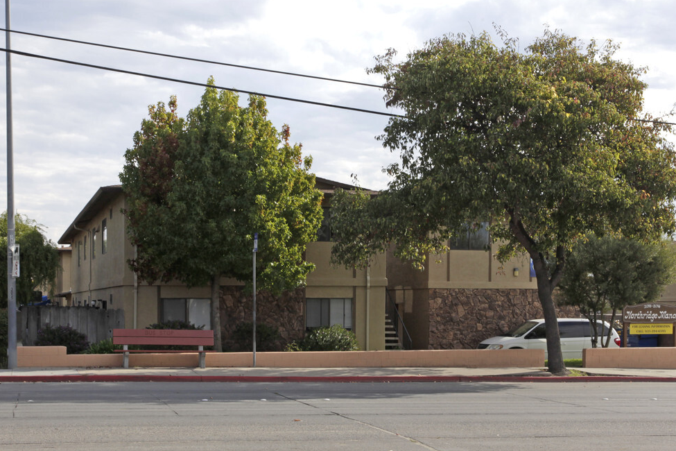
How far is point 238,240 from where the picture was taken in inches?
828

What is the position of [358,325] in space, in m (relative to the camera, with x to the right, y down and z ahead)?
(0.68, 3.29, 26.22)

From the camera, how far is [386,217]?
66.3 ft

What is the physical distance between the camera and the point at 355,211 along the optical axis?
20769 mm

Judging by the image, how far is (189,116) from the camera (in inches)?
902

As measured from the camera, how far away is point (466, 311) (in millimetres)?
27752

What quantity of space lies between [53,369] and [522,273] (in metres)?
16.7

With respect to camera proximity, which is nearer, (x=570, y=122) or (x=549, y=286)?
(x=570, y=122)

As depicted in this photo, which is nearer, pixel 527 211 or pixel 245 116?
pixel 527 211

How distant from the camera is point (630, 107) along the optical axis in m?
20.4

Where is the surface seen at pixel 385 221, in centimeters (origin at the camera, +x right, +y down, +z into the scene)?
(120, -10, 1990)

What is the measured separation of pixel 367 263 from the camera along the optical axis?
22046 mm

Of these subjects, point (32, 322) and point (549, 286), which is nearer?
point (549, 286)

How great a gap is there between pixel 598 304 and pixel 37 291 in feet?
117

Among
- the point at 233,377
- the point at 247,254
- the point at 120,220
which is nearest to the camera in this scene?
the point at 233,377

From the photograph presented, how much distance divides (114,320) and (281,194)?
24.0 feet

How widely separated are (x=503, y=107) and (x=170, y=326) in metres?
11.2

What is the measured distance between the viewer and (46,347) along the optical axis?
744 inches

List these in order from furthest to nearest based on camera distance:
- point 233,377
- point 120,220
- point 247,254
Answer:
1. point 120,220
2. point 247,254
3. point 233,377

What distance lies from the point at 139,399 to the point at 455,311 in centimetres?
1586

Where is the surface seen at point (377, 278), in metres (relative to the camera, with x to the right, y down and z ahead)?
(1.31, 1.76, 26.37)

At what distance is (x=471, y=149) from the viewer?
61.6 ft

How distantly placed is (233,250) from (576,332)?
11982 mm
